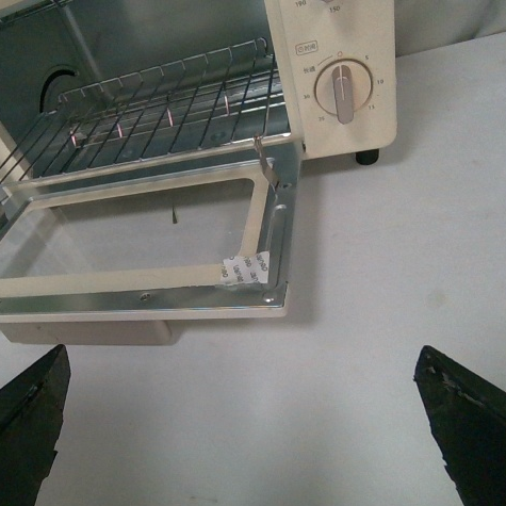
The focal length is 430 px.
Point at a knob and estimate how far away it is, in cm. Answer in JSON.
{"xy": [342, 87], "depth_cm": 26.7}
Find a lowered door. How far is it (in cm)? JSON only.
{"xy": [114, 293], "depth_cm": 26.4}
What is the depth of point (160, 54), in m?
0.48
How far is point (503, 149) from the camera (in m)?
0.31
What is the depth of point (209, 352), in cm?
26.0
